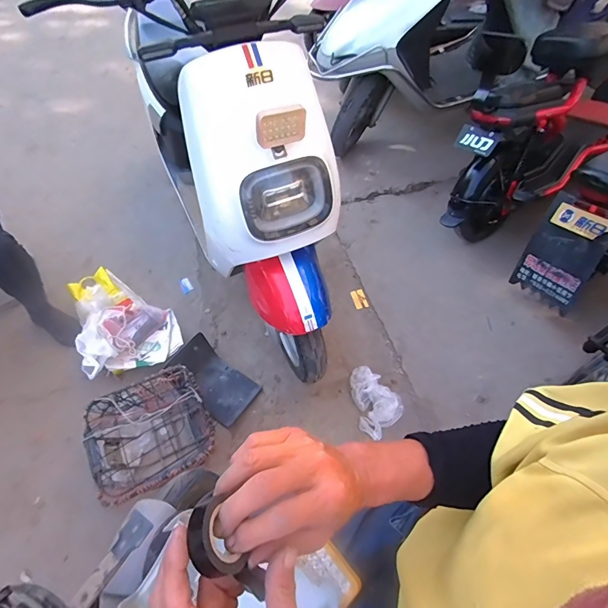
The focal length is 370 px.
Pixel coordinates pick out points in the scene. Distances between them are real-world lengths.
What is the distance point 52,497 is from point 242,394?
23.91 inches

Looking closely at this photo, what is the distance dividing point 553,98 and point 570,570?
4.750 feet

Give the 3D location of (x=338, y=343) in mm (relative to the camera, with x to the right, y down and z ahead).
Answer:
(124, 143, 1341)

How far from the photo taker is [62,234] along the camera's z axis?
1660 mm

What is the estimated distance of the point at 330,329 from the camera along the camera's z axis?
1361mm

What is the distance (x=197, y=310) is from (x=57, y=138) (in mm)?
1327

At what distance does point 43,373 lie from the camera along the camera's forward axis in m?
1.23

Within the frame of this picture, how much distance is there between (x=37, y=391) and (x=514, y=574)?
1391 mm

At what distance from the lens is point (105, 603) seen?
657mm

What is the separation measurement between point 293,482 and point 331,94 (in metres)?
2.16

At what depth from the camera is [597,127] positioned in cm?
159.8

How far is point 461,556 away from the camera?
33.4 cm

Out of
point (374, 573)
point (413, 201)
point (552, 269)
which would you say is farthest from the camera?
point (413, 201)

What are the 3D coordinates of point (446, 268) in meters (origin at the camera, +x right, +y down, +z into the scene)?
(0.585, -0.144, 1.512)

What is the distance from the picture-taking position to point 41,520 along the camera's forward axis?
3.410 ft

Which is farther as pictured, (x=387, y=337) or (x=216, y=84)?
(x=387, y=337)

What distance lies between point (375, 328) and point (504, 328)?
0.46 meters

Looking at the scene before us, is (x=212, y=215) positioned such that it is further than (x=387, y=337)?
No

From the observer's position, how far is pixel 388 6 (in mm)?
1373

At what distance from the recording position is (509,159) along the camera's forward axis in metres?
1.33

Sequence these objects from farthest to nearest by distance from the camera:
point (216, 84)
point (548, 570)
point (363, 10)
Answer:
point (363, 10) > point (216, 84) > point (548, 570)

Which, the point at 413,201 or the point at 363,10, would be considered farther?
the point at 413,201

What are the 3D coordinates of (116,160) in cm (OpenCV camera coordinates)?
(-93.6, -71.6, 183.9)
